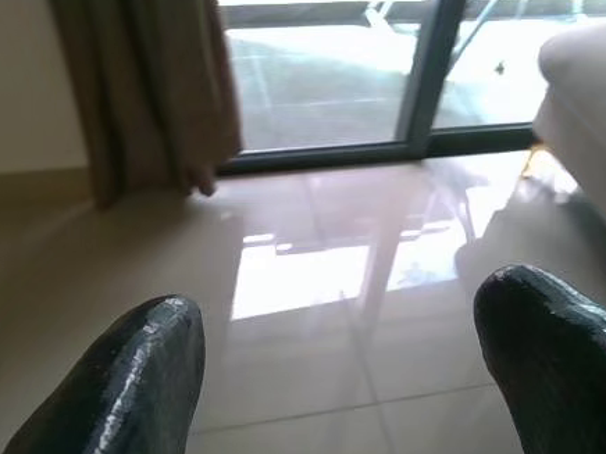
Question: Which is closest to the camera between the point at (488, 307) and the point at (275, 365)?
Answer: The point at (488, 307)

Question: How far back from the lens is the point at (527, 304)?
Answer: 8.7 cm

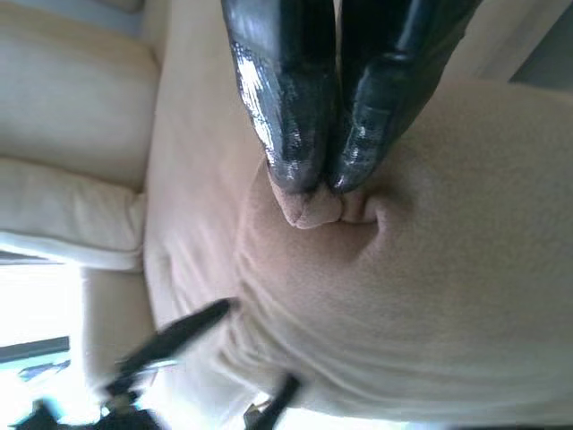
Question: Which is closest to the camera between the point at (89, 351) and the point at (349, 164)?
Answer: The point at (349, 164)

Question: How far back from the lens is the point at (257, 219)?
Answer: 14.2 cm

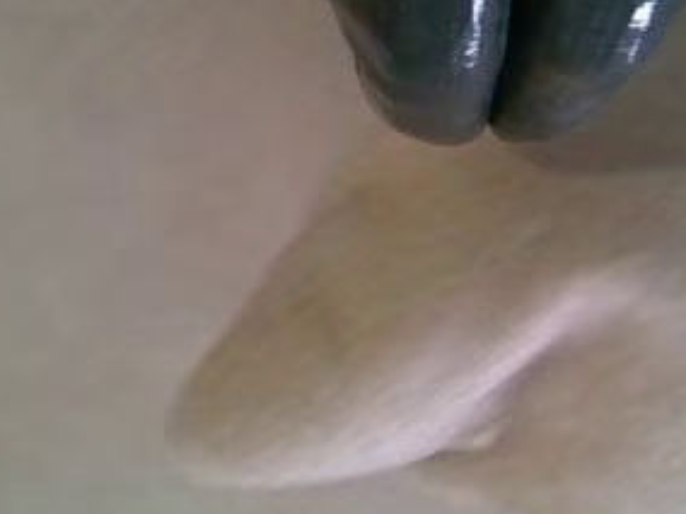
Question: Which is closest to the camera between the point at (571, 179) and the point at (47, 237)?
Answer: The point at (571, 179)

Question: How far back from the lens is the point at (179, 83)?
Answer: 25.5 cm

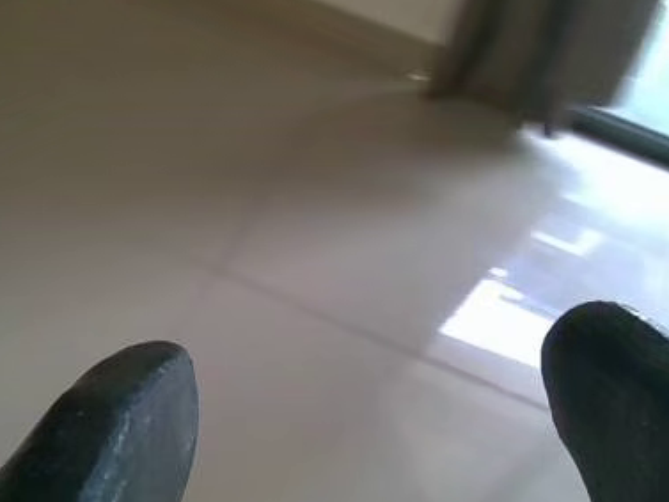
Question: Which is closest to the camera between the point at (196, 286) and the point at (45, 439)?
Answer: The point at (45, 439)

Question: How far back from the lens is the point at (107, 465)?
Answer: 6.4 cm

